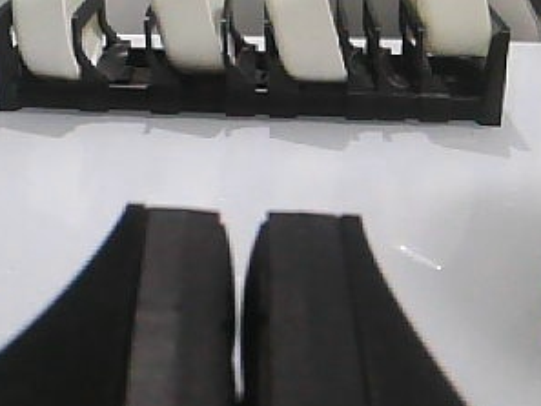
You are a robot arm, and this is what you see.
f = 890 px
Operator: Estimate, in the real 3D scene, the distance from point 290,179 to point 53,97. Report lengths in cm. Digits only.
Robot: 22.0
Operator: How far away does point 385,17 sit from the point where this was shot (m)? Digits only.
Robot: 1.013
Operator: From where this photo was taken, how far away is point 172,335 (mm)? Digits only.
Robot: 96
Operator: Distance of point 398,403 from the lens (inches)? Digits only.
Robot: 3.5
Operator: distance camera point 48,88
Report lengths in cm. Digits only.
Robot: 70.6
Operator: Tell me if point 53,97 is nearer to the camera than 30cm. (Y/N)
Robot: N.
